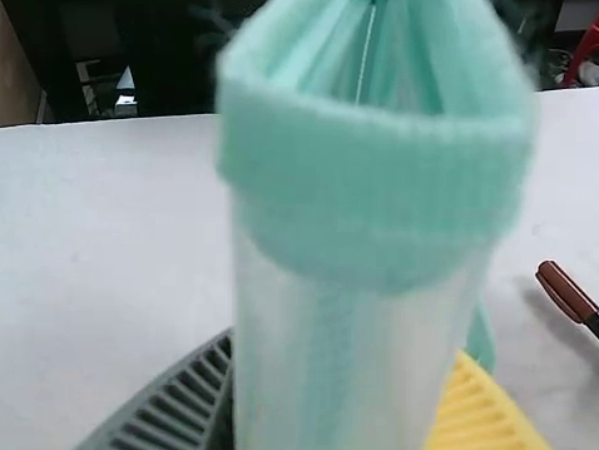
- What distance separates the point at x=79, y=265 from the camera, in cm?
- 35.1cm.
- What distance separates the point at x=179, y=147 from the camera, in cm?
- 45.5cm.
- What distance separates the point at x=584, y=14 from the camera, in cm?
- 180.5cm.
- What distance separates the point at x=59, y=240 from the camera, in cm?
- 36.8cm.
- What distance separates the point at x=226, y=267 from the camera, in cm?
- 35.0cm.
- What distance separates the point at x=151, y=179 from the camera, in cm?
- 42.0cm.
